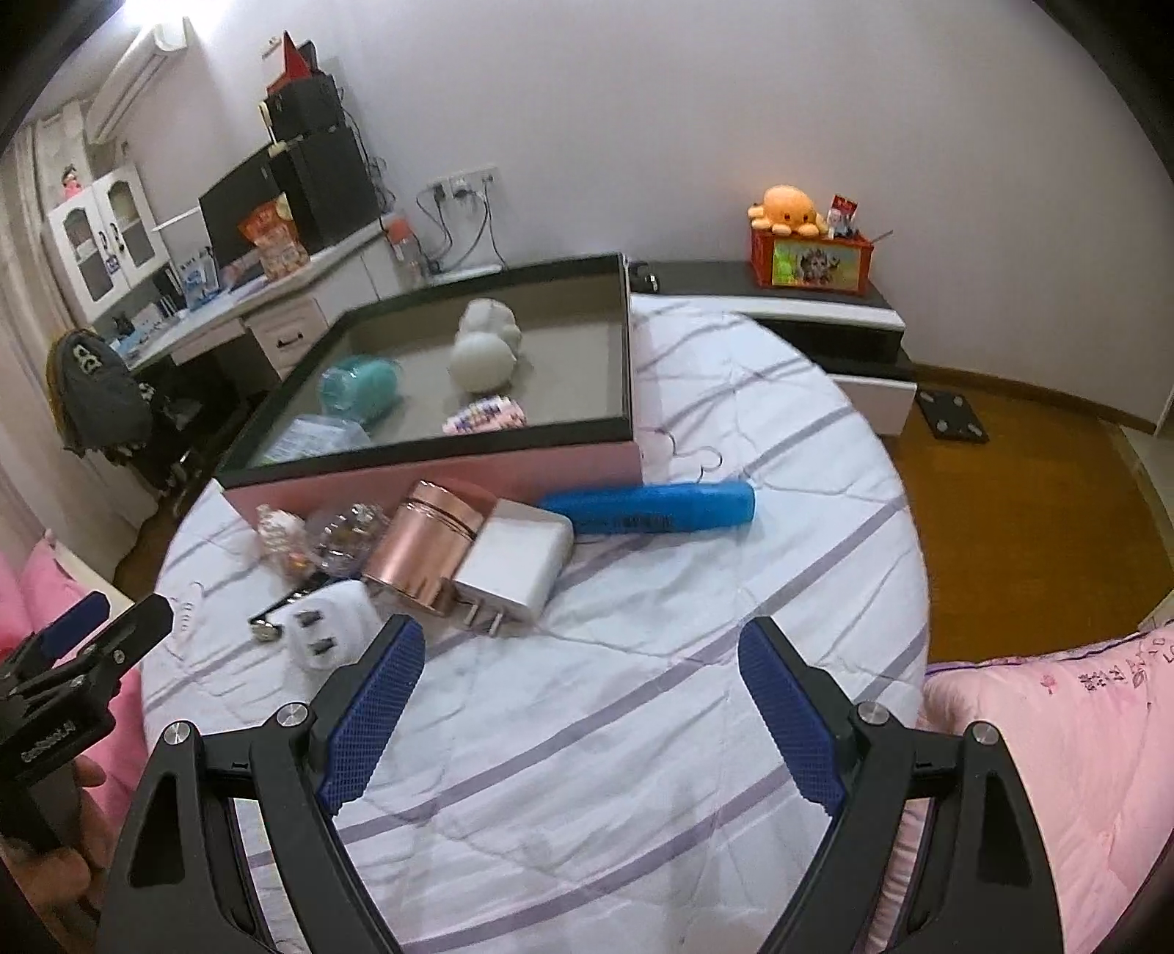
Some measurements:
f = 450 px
The blue tube at (670, 508) stays where it is. Does the copper canister at (430, 534) need to be moved left or right to reach it? right
If the copper canister at (430, 534) had to go to where the white charger block at (511, 568) is, what would the move be in the camera's left/right, up/down and forward/back directions? I need it in centimetres. right by 3.8 centimetres, down by 1.5 centimetres, forward by 0.1 centimetres
Is the blue tube at (670, 508) over 0.98 centimetres across? Return a boolean. true
Based on the image, is the white charger block at (511, 568) less than 3 centimetres across? Return a boolean. false
